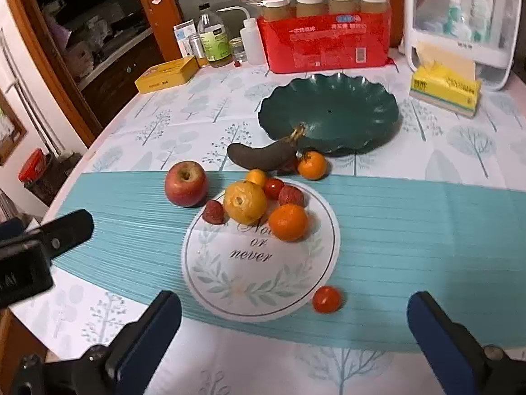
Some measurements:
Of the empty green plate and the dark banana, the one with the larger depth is the empty green plate.
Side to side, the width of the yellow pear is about 0.056 m.
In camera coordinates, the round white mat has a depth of 0.317 m.
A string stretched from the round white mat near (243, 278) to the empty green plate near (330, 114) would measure 0.317 m.
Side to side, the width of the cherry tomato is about 0.033 m.
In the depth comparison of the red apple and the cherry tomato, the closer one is the cherry tomato.
